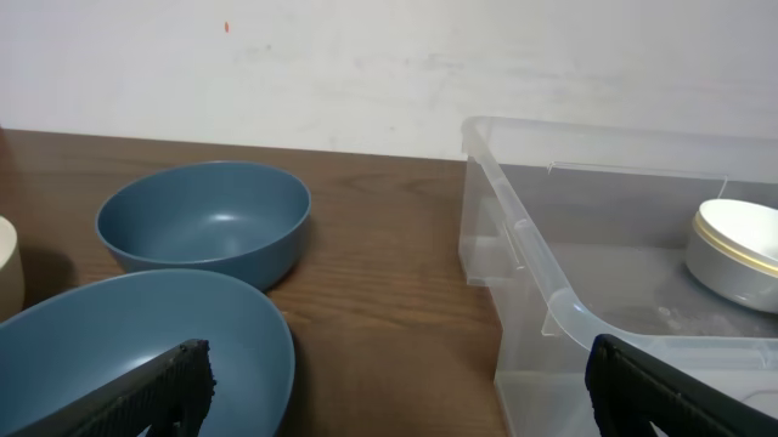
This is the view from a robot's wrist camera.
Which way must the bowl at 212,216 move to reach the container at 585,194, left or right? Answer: right
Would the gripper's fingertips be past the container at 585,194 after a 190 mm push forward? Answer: No
